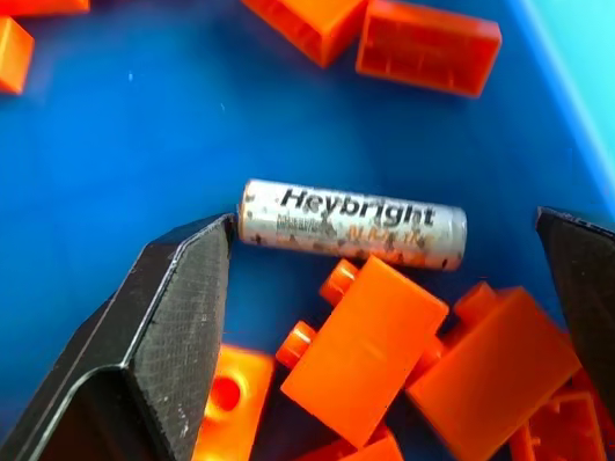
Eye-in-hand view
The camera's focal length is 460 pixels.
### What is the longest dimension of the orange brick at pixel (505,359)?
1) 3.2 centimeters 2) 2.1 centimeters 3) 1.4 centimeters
1) 3.2 centimeters

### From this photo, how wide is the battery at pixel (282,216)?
1.4 centimeters

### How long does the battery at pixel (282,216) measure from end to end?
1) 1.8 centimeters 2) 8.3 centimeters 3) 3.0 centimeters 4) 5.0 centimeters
4) 5.0 centimeters

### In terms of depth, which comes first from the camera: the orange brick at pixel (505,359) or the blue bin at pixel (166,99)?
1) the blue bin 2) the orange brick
2) the orange brick

